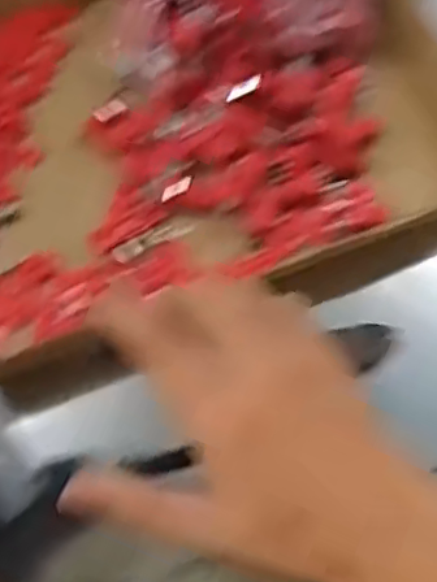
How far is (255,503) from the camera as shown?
0.262m

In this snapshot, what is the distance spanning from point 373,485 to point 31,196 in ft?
0.803

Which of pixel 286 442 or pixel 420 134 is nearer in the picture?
pixel 286 442

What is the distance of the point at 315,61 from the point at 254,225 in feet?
0.333

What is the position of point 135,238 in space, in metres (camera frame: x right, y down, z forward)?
(-0.042, -0.027, 0.384)

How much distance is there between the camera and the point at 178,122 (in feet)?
1.328

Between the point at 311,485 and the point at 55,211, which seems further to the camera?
the point at 55,211

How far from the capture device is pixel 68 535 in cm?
33.4

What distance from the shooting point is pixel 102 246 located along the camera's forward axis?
385 mm

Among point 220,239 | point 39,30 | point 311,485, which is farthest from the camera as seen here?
point 39,30

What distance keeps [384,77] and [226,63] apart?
95 millimetres

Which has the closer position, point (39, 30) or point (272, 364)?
point (272, 364)

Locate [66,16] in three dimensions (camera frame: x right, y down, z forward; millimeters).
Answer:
(-91, -166, 449)

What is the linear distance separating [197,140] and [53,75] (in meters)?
0.106

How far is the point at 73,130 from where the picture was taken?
418 millimetres

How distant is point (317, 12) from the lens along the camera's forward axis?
394 mm

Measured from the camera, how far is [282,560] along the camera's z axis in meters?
0.264

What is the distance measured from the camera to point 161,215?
15.26 inches

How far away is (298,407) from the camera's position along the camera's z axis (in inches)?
10.47

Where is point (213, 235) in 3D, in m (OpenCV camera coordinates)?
(-0.002, -0.028, 0.377)

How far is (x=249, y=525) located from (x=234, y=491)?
0.51 inches

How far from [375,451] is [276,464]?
0.037 m

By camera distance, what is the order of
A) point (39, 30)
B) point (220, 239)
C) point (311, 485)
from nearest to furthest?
point (311, 485) < point (220, 239) < point (39, 30)
